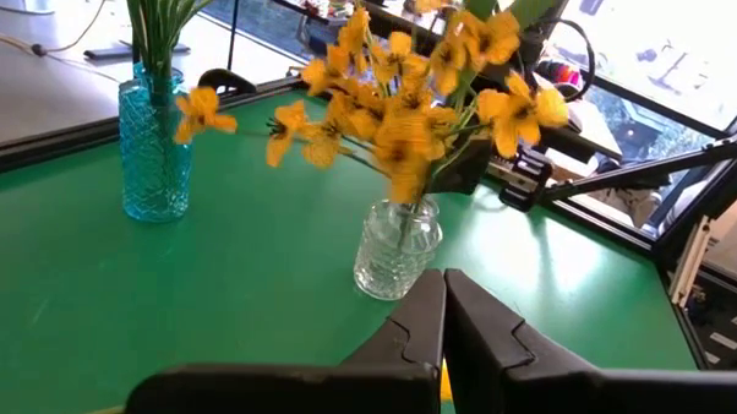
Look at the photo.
> Advance the TCP 10 cm along its approach direction: would it remain short of the blue vase at pixel column 156, row 158?
Yes
> In the photo, does the blue vase at pixel column 156, row 158 appear to the left of the hand?
Yes
